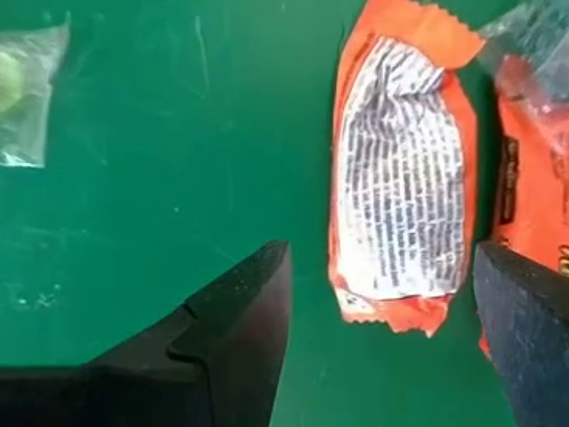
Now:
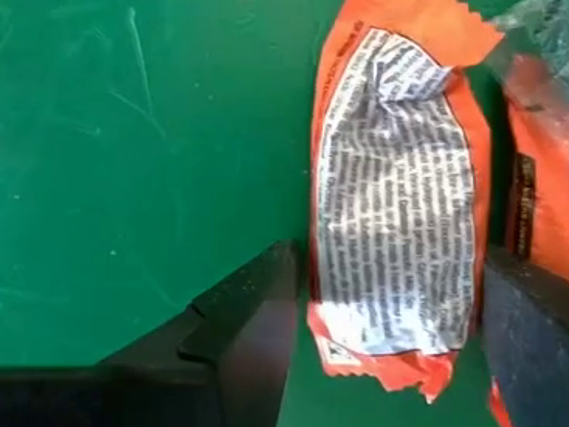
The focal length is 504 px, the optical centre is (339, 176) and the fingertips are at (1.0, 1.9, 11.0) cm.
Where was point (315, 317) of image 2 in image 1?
[335, 272]
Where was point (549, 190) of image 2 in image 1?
[530, 165]
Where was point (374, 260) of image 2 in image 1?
[384, 221]
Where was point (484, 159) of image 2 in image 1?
[471, 141]
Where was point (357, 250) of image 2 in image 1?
[370, 213]
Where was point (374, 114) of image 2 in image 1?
[383, 105]
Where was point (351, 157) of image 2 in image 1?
[365, 139]
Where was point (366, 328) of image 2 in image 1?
[377, 277]
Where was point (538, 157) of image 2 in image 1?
[521, 138]
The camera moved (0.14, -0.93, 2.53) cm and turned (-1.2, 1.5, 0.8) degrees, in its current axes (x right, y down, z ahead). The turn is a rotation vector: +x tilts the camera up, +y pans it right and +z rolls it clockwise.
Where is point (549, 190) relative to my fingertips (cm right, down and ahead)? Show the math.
Same point in image 1: (530, 165)
Lens distortion: small
Without the rotation = (530, 165) rotated by (1.2, -1.5, -0.8) degrees = (515, 152)
Parallax in y = 152 − 190 = -38 px
Pixels from centre = 152 − 176 = -24 px
Depth = (focal length × move down − pixels from centre × move ahead) ÷ parallax = (504 × (-0.93) − (-24) × 2.53) ÷ (-38) = (-468.72 − (-60.72)) ÷ (-38) = -408 ÷ (-38) = 10.7 cm
Right of the camera = (x − centre x) × depth ÷ focal length = (549 − 339) × 10.7 ÷ 504 = 4.5 cm
Down from the camera = (y − centre y) × depth ÷ focal length = (190 − 176) × 10.7 ÷ 504 = 0.3 cm
From the fingertips = (right, down, depth) − fingertips = (4.5, 0.3, 10.7) − (1.0, 1.9, 11.0) = (3.5, -1.6, -0.3) cm
Would the fingertips close on that exact spot? maybe
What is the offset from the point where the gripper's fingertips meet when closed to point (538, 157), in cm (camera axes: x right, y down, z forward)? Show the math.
Same point in image 1: (521, 138)
Lens distortion: small
Without the rotation = (521, 138) rotated by (1.2, -1.5, -0.8) degrees = (506, 125)
Parallax in x = 506 − 538 = -32 px
Pixels from centre = 506 − 339 = 167 px
Depth = (focal length × move right − pixels from centre × move ahead) ÷ parallax = (504 × 0.14 − 167 × 2.53) ÷ (-32) = (70.56 − 422.51) ÷ (-32) = -351.95 ÷ (-32) = 11.0 cm
Right of the camera = (x − centre x) × depth ÷ focal length = (538 − 339) × 11.0 ÷ 504 = 4.3 cm
Down from the camera = (y − centre y) × depth ÷ focal length = (157 − 176) × 11.0 ÷ 504 = -0.4 cm
From the fingertips = (right, down, depth) − fingertips = (4.3, -0.4, 11.0) − (1.0, 1.9, 11.0) = (3.3, -2.3, 0.0) cm
Would the fingertips close on that exact spot? no
